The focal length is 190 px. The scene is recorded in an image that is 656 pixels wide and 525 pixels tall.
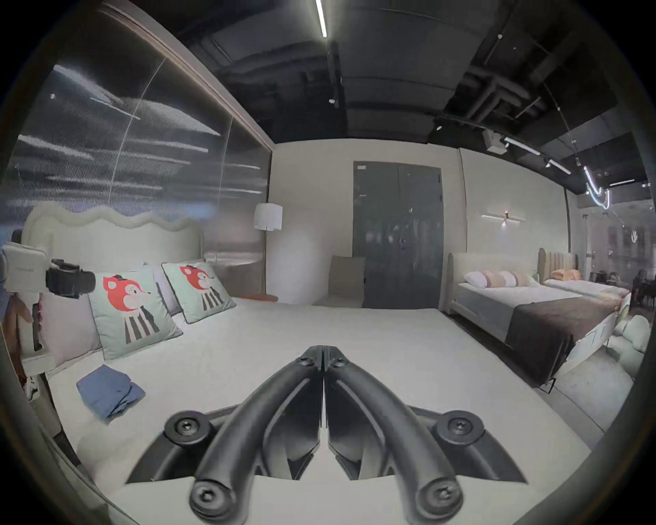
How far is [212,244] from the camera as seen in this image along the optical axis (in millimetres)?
1762

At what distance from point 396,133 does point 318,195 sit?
5.344 feet

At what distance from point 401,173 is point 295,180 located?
67.09 inches

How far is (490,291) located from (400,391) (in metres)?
2.183

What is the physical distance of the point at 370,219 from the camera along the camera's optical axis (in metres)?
2.824

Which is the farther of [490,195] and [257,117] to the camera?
[257,117]

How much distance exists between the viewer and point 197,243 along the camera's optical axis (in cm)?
145.3

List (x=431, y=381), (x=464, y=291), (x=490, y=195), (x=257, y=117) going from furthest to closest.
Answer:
1. (x=257, y=117)
2. (x=490, y=195)
3. (x=464, y=291)
4. (x=431, y=381)

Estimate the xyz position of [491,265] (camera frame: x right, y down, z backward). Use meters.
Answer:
(2.576, 0.028, -2.348)

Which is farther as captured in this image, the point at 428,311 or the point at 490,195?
the point at 490,195

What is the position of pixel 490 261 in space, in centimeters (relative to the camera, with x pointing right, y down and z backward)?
(256.8, -3.1, -237.4)

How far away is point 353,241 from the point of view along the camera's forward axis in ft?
9.441

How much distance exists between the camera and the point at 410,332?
90.8 cm

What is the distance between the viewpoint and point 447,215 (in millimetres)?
2644

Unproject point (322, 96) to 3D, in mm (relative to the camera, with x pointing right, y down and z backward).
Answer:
(-108, -3004, -2650)

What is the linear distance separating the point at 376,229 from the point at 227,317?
2.378 meters

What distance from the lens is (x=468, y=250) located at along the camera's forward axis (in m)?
2.615

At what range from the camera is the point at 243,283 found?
2403 millimetres

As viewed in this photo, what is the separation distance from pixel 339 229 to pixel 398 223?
89.9 cm

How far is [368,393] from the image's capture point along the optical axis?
6.8 centimetres

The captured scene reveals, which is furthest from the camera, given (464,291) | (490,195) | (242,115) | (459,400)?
(490,195)

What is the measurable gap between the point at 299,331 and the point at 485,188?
3630 mm

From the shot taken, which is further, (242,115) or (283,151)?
(283,151)
